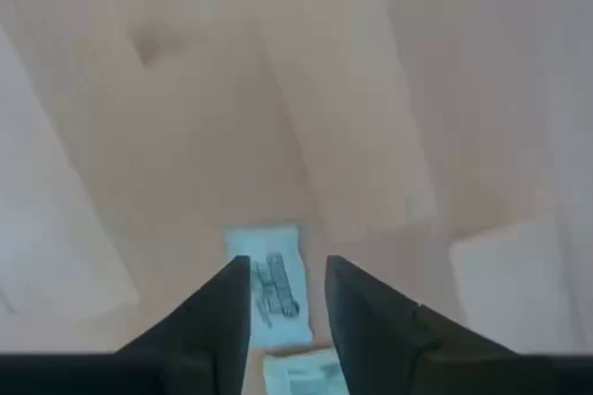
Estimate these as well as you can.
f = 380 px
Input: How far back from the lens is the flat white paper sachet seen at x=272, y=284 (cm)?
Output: 17.7
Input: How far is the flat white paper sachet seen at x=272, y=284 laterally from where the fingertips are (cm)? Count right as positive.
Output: -0.3
